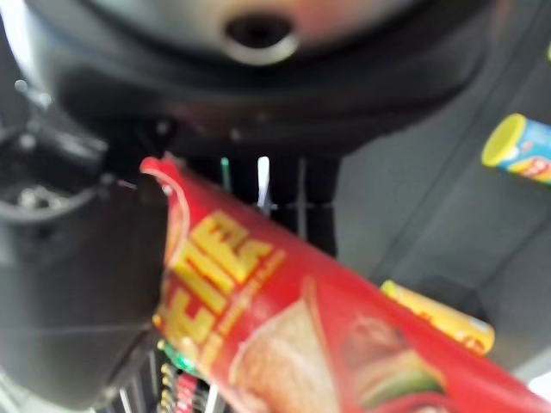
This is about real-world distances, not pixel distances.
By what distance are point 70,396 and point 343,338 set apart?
0.073 m

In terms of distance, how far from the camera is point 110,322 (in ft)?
0.217

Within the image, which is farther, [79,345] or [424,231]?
[424,231]

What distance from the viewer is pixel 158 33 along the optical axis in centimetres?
4.7

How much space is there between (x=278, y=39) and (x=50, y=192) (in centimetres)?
5.9

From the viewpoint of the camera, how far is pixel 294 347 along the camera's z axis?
6.7 centimetres

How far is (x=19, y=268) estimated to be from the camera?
55 mm

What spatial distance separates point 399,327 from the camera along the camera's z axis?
0.239ft

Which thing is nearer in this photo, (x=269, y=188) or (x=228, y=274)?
(x=228, y=274)

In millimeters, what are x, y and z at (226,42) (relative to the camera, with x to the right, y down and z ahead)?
(-9, -32, 48)

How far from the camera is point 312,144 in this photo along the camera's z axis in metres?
0.073

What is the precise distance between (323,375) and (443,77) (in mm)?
75

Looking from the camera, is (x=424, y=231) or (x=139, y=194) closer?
(x=139, y=194)

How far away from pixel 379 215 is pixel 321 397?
581mm

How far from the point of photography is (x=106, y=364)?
0.227ft

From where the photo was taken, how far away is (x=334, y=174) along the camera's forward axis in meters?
0.097

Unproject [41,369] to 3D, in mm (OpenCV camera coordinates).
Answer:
(-58, 38, 64)

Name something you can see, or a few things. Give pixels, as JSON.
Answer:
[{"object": "red can", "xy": [343, 345]}]
